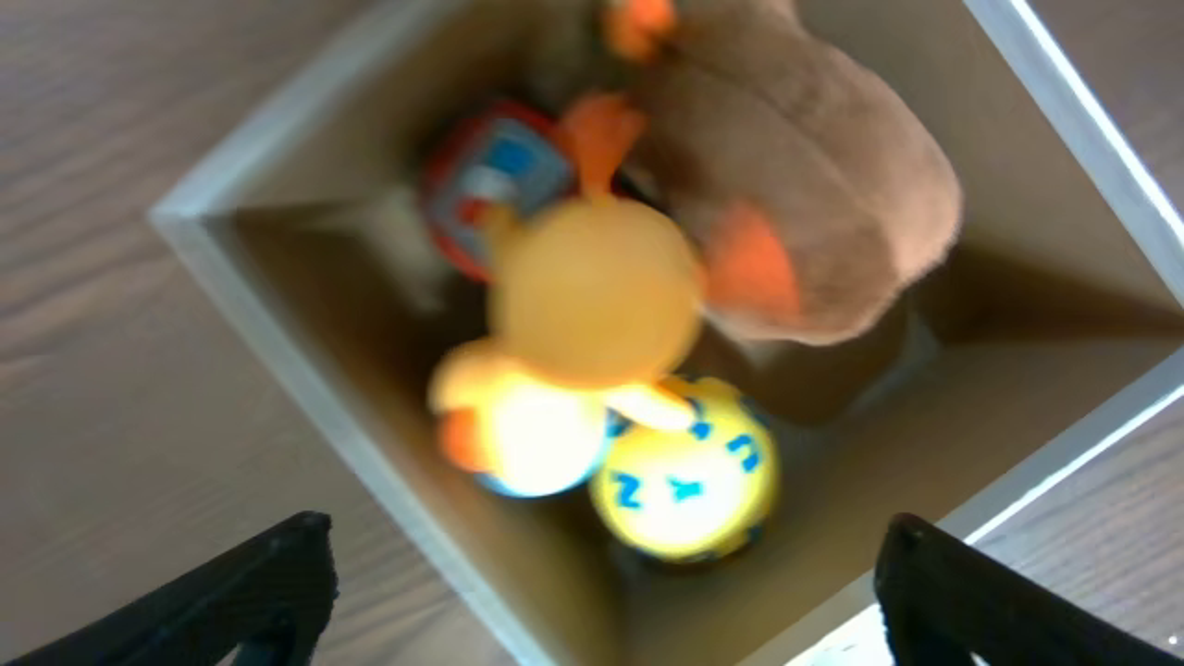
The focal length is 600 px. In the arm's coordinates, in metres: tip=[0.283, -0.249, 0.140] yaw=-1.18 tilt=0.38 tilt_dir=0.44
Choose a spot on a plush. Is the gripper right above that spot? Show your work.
Plush: at (790, 158)
Where the gripper would land: (600, 418)
Error right in the image ≈ 0.052 m
Error up in the image ≈ 0.077 m
Image right, in the arm's axes = (cos(yaw), sin(yaw)) = (cos(-1.18), sin(-1.18)) = (0.381, -0.925)
Image up, in the arm's axes = (-sin(yaw), cos(yaw)) = (0.925, 0.381)
Move = error right × image right + error up × image up = 0.052 × (0.381, -0.925) + 0.077 × (0.925, 0.381) = (0.091, -0.019) m
New position = tip + move = (0.283, -0.249) + (0.091, -0.019) = (0.374, -0.268) m
Length of the move = √(0.091² + (-0.019)²) = 0.093 m
Lined up (within 0.02 m)? 0.093 ≥ 0.02, so no
